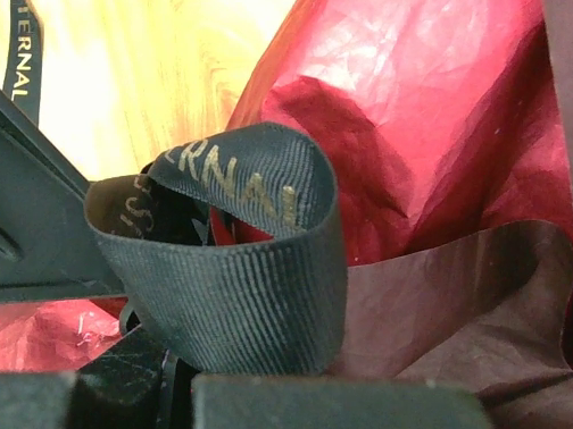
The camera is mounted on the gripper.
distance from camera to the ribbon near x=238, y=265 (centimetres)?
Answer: Approximately 6.6 centimetres
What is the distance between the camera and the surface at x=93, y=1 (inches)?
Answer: Approximately 9.2 inches
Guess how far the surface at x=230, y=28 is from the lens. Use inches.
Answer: Approximately 8.2 inches
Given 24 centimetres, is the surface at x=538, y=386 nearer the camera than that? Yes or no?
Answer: Yes
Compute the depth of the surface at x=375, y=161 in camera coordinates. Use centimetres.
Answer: Approximately 11.1 centimetres
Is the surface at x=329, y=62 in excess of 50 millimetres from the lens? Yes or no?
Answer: Yes
